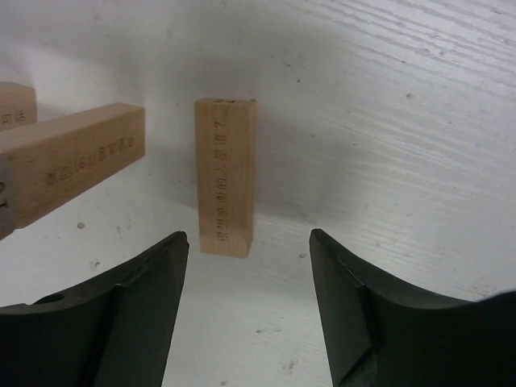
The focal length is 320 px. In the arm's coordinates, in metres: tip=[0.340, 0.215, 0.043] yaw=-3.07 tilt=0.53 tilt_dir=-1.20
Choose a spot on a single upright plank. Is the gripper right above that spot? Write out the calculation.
Single upright plank: pixel (226, 178)
Spot straight below the gripper: (249, 234)
Offset right in the picture ≈ -0.009 m
Offset up in the picture ≈ 0.028 m
Picture right, in the arm's axes = (cos(yaw), sin(yaw)) = (cos(-3.07), sin(-3.07)) = (-0.997, -0.072)
Picture up, in the arm's axes = (-sin(yaw), cos(yaw)) = (0.072, -0.997)
Move = offset right * picture right + offset up * picture up = -0.009 * (-0.997, -0.072) + 0.028 * (0.072, -0.997) = (0.011, -0.027) m
Target = tip + move = (0.340, 0.215) + (0.011, -0.027) = (0.351, 0.188) m
Distance to move = sqrt(0.011^2 + (-0.027)^2) = 0.029 m
Lined up (within 0.02 m)? 0.029 >= 0.02, so no
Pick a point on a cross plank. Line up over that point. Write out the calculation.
Cross plank: pixel (68, 157)
Spot straight below the gripper: (249, 234)
Offset right in the picture ≈ -0.052 m
Offset up in the picture ≈ 0.047 m
Picture right, in the arm's axes = (cos(yaw), sin(yaw)) = (cos(-3.07), sin(-3.07)) = (-0.997, -0.072)
Picture up, in the arm's axes = (-sin(yaw), cos(yaw)) = (0.072, -0.997)
Move = offset right * picture right + offset up * picture up = -0.052 * (-0.997, -0.072) + 0.047 * (0.072, -0.997) = (0.055, -0.043) m
Target = tip + move = (0.340, 0.215) + (0.055, -0.043) = (0.395, 0.172) m
Distance to move = sqrt(0.055^2 + (-0.043)^2) = 0.070 m
Already lined up (within 0.02 m)? 0.070 >= 0.02, so no
